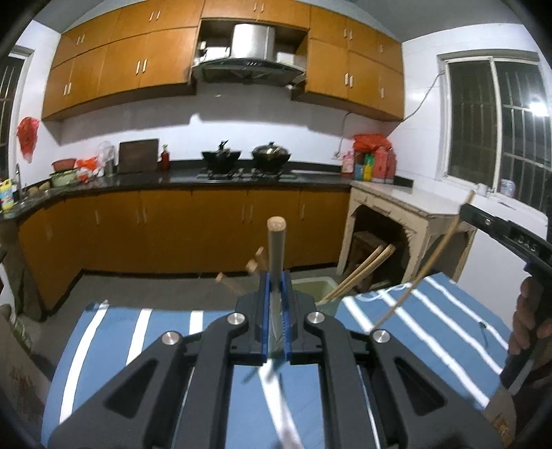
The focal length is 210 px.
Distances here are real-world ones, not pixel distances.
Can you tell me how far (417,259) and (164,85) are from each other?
6.655ft

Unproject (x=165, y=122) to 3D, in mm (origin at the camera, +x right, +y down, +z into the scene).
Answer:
(-997, -929, 1572)

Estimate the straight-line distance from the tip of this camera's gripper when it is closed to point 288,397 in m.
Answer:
0.300

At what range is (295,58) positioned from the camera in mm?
1554

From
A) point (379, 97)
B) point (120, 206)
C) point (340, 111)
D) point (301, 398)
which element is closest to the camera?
point (301, 398)

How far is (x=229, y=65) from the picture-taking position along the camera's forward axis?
3.882ft

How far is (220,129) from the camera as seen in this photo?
172.6 cm

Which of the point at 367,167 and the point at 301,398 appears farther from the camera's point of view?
the point at 367,167

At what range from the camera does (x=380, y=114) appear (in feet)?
5.835

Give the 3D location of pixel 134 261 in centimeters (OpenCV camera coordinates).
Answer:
(-110.8, 28.8, 138.6)

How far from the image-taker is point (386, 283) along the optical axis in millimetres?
1503

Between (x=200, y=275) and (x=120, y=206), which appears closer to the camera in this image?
(x=120, y=206)

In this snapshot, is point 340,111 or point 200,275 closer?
point 200,275

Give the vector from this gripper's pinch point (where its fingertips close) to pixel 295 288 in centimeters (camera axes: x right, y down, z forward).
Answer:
(3.7, 8.0, 24.6)

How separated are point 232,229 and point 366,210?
1.081 meters

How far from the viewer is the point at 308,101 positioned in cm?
173.3

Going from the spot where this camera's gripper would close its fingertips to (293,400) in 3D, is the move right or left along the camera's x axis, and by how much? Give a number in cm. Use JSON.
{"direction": "right", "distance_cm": 3.1}

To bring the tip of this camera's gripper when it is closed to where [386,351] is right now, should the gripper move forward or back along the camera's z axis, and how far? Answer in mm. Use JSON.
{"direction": "back", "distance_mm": 73}

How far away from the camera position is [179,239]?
1.419 metres

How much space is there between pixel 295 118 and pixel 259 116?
349 mm

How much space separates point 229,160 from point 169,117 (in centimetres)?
79.4

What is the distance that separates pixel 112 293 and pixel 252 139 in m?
1.777

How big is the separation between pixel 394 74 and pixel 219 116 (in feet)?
5.979

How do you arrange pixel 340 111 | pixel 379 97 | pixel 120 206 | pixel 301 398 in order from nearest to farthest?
pixel 301 398, pixel 120 206, pixel 379 97, pixel 340 111

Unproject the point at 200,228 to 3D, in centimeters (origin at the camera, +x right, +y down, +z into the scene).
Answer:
(-52.6, 2.2, 142.9)

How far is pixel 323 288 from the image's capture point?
1.267 ft

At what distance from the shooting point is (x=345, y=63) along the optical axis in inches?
54.69
